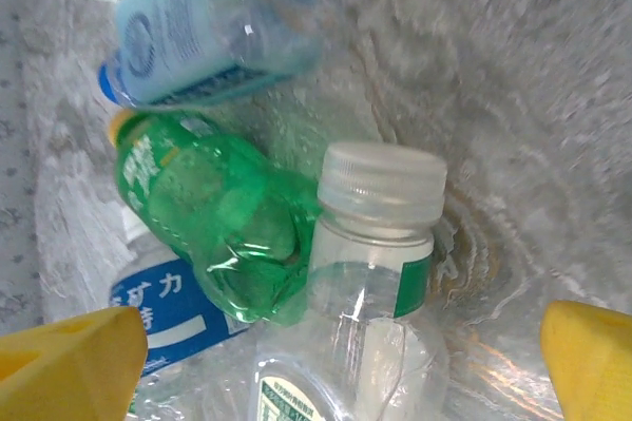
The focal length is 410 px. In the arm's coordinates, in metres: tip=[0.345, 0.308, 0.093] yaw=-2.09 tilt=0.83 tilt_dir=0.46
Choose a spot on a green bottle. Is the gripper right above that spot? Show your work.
Green bottle: at (211, 219)
Spot straight below the gripper: (477, 263)
Gap right in the picture: about -0.079 m
Gap up in the picture: about 0.016 m
Picture right, in the arm's axes = (cos(yaw), sin(yaw)) = (cos(-2.09), sin(-2.09)) = (-0.496, -0.868)
Picture up, in the arm's axes = (-sin(yaw), cos(yaw)) = (0.868, -0.496)
Move = gap right * picture right + gap up * picture up = -0.079 * (-0.496, -0.868) + 0.016 * (0.868, -0.496) = (0.053, 0.061) m
Target = tip + move = (0.345, 0.308) + (0.053, 0.061) = (0.398, 0.369) m
Length of the move = sqrt(0.053^2 + 0.061^2) = 0.081 m
Lined up (within 0.02 m)? 0.081 >= 0.02, so no
